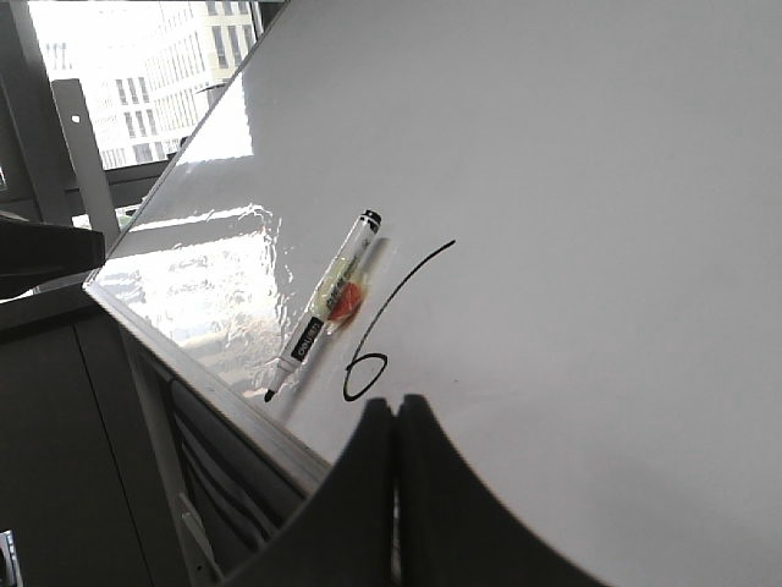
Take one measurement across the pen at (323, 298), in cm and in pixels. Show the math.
Actual size ≈ 14.3 cm
Edge pixels: (267, 401), (373, 211)
Apparent size = √((373 − 267)² + (401 − 211)²) = 218 px
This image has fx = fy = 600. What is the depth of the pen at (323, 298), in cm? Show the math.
Distance from the camera = focal length × actual size ÷ apparent size = 600 × 14.3 ÷ 218 = 39.4 cm
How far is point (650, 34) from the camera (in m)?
0.336
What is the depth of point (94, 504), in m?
1.024
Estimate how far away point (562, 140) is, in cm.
34.0
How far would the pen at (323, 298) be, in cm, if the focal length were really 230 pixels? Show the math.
Distance from the camera = focal length × actual size ÷ apparent size = 230 × 14.3 ÷ 218 = 15.1 cm
